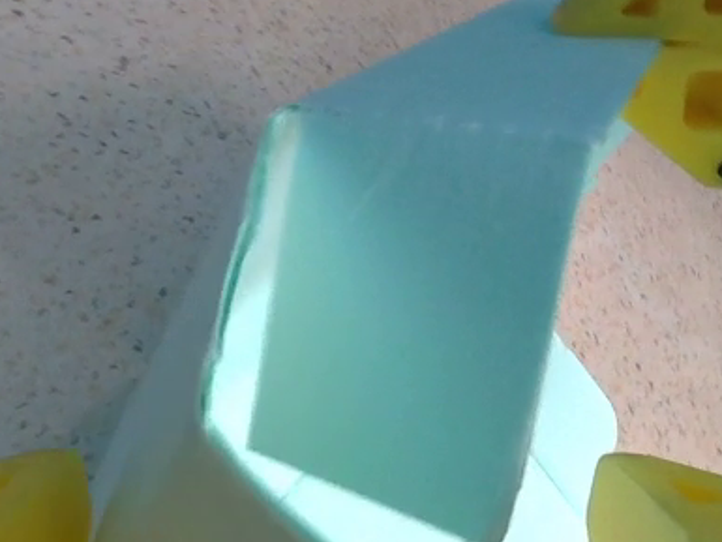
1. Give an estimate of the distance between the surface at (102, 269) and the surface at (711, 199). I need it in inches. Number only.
17.5
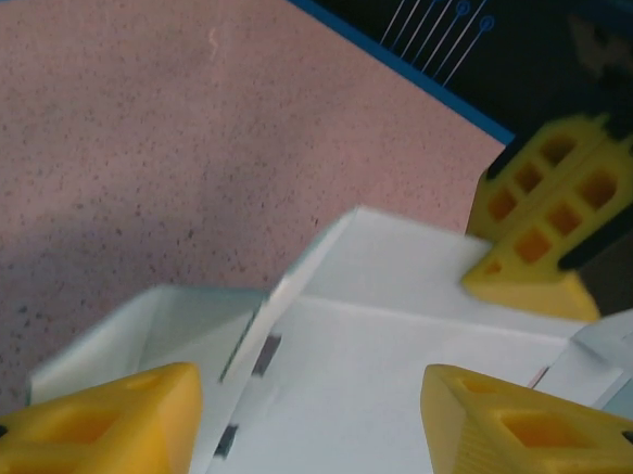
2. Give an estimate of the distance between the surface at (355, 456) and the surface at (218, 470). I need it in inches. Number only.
2.5
